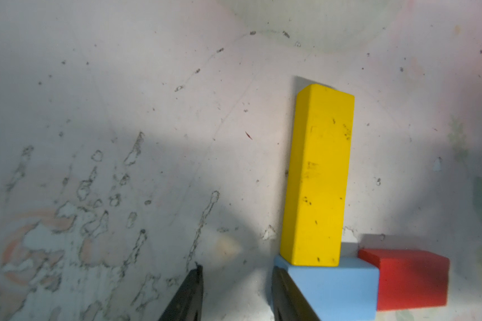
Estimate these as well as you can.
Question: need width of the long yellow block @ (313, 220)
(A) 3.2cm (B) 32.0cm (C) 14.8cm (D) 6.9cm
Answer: A

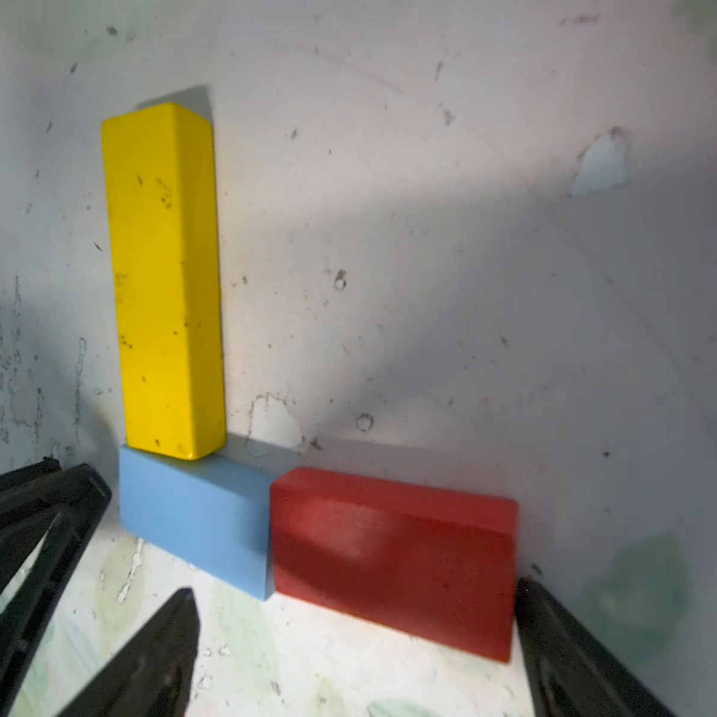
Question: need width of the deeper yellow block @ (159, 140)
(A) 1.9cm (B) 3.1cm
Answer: B

